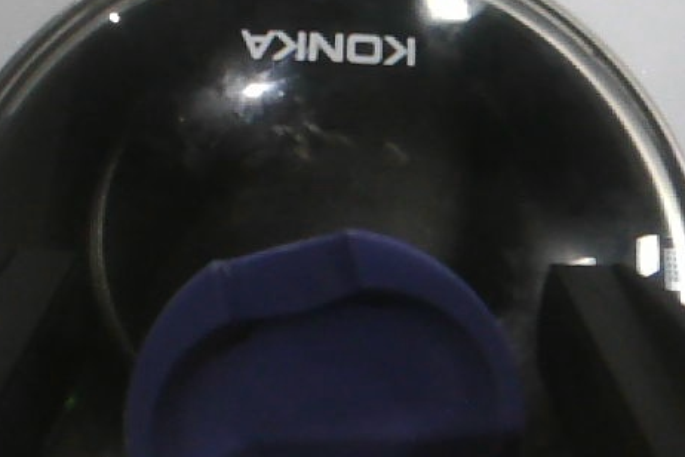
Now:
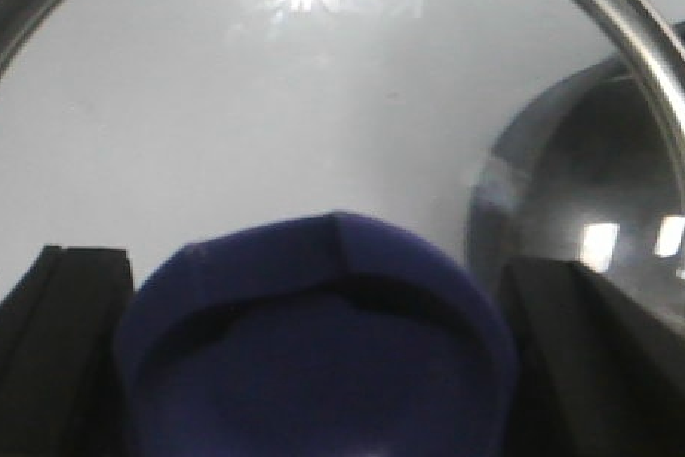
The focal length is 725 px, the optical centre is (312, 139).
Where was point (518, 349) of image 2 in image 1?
on the gripper
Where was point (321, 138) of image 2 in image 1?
out of view
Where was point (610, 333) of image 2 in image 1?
on the gripper
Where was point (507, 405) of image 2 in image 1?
on the gripper
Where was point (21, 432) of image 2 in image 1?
on the gripper
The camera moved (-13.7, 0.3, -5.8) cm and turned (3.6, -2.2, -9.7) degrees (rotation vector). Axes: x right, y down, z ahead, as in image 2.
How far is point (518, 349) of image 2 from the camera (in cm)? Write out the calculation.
Match in image 1: it moves with the camera, so can't triangulate
Depth ≈ 9.7 cm
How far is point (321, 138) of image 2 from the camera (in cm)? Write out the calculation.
Match in image 1: out of view, so can't triangulate
Depth ≈ 30.9 cm
